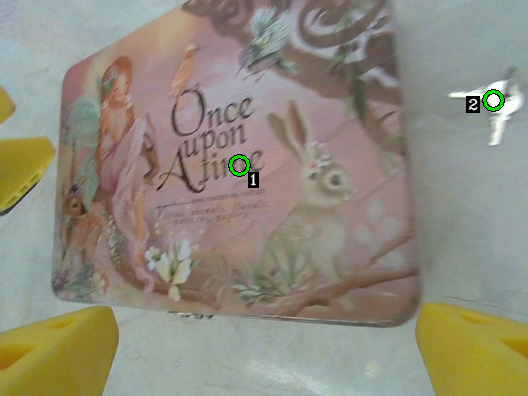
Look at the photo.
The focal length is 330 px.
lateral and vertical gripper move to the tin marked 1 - 1.2 centimeters left, 1.7 centimeters up.
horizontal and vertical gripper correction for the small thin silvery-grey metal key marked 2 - 12.9 centimeters right, 4.3 centimeters up.
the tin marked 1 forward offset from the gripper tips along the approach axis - 8.4 centimeters.
